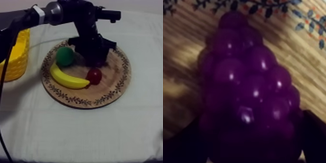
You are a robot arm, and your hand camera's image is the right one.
**Question:** How much distance separates the camera from the surface at (254, 25)? Round it.
**Answer:** ~13 centimetres

**Question:** How far into the scene is the surface at (203, 55), counting from the camera? Round it.
**Answer:** ~14 centimetres

**Question:** Tell me the distance between the surface at (254, 25) and the surface at (241, 125). Round it.
**Answer:** ~7 centimetres

**Question:** Okay, the surface at (212, 100) versus the surface at (321, 25): which one's closer to the camera?
**Answer:** the surface at (212, 100)

**Question:** the depth at the surface at (176, 73)? Round it.
**Answer:** ~14 centimetres

**Question:** Please tell me the depth of the surface at (270, 84) as seen from the camera. Round it.
**Answer:** ~10 centimetres

